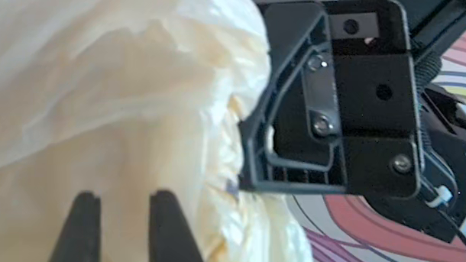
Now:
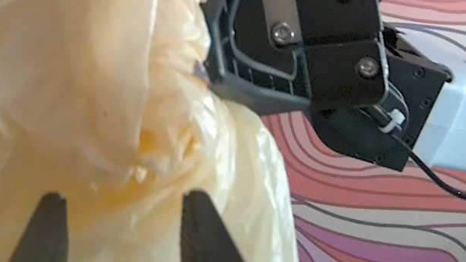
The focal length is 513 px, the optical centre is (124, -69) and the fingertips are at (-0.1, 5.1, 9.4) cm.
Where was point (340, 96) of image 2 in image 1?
[374, 186]
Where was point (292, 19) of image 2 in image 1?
[332, 112]
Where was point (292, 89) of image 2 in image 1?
[327, 179]
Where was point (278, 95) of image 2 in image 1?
[312, 187]
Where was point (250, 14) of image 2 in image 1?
[291, 111]
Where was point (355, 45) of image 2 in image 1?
[391, 141]
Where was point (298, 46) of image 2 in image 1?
[336, 137]
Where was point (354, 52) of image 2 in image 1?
[390, 148]
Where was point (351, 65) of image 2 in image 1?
[386, 159]
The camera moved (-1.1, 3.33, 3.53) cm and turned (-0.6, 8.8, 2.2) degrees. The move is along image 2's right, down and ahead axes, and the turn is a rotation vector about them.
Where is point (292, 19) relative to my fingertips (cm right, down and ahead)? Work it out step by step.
Same point in image 1: (332, 112)
Lens distortion: small, but non-square pixels can throw off triangulation
Estimated depth ≈ 17.1 cm
Right of the camera ≈ 5.6 cm
Down from the camera ≈ 2.7 cm
From the fingertips = (right, down, depth) - fingertips = (5.6, 2.7, 17.1) - (-0.1, 5.1, 9.4) = (5.7, -2.4, 7.7) cm
Would the fingertips close on that exact spot? no
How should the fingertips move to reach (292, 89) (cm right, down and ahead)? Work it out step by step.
Same point in image 1: (327, 179)
Lens distortion: small, but non-square pixels can throw off triangulation
Estimated depth ≈ 16.3 cm
Right of the camera ≈ 5.3 cm
Down from the camera ≈ 4.7 cm
From the fingertips = (right, down, depth) - fingertips = (5.3, 4.7, 16.3) - (-0.1, 5.1, 9.4) = (5.4, -0.4, 6.9) cm
Would the fingertips close on that exact spot? no
